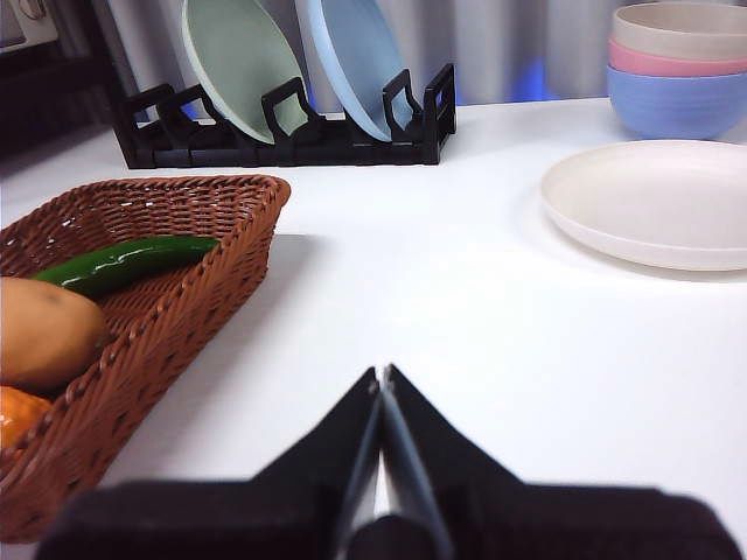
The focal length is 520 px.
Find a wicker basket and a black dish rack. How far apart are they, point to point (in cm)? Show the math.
Wicker basket: at (167, 315), depth ≈ 25.4 cm
Black dish rack: at (175, 140), depth ≈ 65.1 cm
Difference in the image plane ≈ 24.2 cm
Depth difference = 65.1 − 25.4 = 39.7 cm
Distance = √(difference in the image plane² + depth difference²) = √(24.2² + 39.7²) = 46.5 cm
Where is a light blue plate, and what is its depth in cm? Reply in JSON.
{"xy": [356, 47], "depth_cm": 59.7}
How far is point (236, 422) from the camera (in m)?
0.27
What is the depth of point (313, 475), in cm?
7.9
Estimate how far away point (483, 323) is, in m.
0.32
